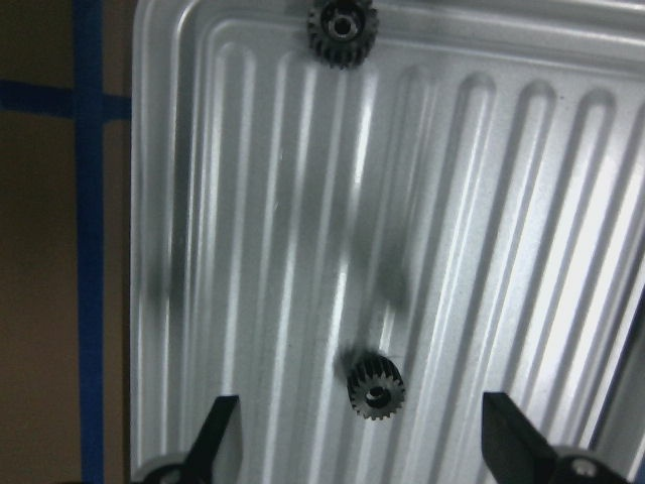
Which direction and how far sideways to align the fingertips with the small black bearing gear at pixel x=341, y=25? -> 0.7 cm to the left to line up with the small black bearing gear at pixel x=341, y=25.
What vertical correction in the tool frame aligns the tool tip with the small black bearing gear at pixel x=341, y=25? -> Target offset 12.5 cm up.
